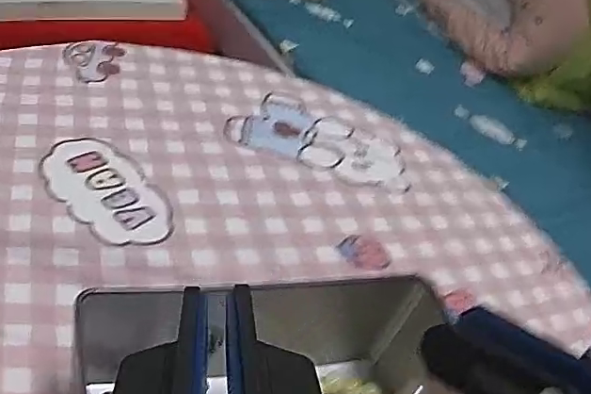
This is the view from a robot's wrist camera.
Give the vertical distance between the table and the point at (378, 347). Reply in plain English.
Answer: Its height is 2.0 centimeters.
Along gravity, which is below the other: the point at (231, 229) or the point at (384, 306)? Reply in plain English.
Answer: The point at (231, 229) is lower.
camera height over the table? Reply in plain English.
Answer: The camera is at 22.6 centimeters.
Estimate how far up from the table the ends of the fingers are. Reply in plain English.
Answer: I'd estimate 12.2 centimeters.
